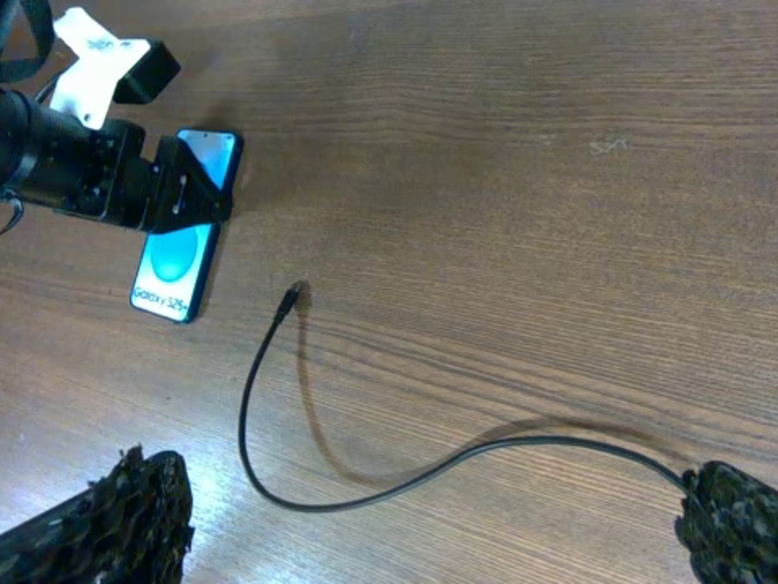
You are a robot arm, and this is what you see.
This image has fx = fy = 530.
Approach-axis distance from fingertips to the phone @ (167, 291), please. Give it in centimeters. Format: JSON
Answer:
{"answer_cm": 31.5}
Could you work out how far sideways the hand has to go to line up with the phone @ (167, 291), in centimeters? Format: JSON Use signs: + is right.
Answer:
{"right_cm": -22.9}
